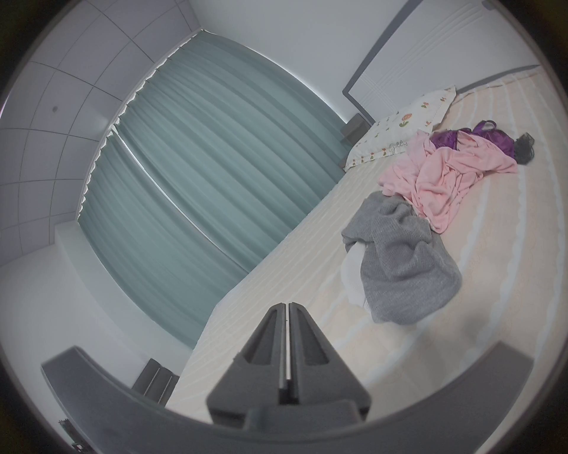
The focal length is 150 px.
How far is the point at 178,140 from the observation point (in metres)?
1.15

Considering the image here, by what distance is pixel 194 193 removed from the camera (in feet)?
4.14

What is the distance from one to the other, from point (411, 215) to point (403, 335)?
0.16 m

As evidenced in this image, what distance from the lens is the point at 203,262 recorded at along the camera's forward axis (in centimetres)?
141.4

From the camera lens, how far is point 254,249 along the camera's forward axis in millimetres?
1387

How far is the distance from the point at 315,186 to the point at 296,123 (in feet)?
1.99

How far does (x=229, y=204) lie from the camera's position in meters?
1.30

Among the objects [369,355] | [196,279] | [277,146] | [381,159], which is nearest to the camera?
[369,355]

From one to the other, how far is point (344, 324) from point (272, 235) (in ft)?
3.85

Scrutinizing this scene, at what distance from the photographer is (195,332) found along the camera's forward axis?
163.3 centimetres

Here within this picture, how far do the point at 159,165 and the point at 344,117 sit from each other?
1.82m

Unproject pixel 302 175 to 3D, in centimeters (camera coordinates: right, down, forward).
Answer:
(16.3, -45.8, 130.1)

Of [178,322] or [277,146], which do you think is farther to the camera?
[178,322]

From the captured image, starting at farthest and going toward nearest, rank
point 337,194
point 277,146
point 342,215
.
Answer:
point 277,146, point 337,194, point 342,215

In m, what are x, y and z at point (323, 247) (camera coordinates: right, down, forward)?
(0.134, 0.066, 0.500)

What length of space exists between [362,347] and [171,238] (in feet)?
5.64

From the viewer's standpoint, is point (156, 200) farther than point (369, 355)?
Yes

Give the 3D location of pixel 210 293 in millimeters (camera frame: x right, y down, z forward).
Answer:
(-801, 725, 1503)

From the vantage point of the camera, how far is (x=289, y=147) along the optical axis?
1.25 m

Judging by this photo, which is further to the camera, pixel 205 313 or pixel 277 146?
pixel 205 313

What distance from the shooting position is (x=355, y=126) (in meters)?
1.06

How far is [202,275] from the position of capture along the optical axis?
57.01 inches

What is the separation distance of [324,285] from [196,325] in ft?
6.87
